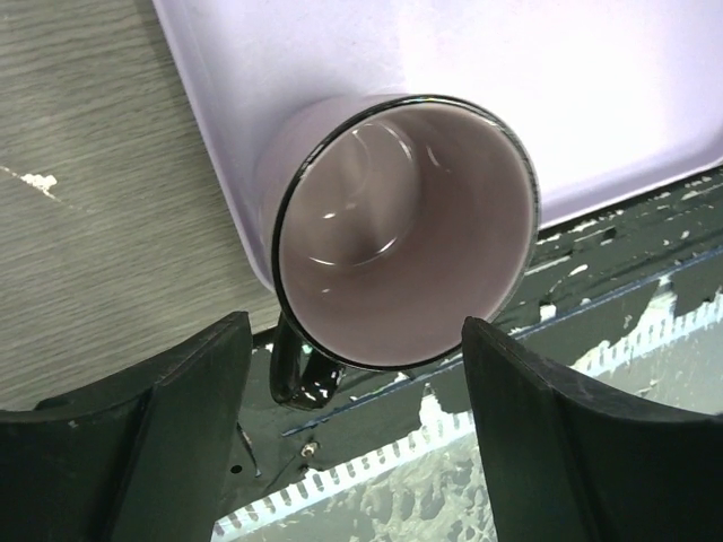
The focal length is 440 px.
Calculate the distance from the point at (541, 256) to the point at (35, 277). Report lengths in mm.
~263 millimetres

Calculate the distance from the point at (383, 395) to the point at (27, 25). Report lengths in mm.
~238 millimetres

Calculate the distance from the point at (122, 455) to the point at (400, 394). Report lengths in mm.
~218 millimetres

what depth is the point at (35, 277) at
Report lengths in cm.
~18.6 centimetres

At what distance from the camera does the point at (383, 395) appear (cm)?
~27.0 centimetres

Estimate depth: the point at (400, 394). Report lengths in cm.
~27.4 centimetres

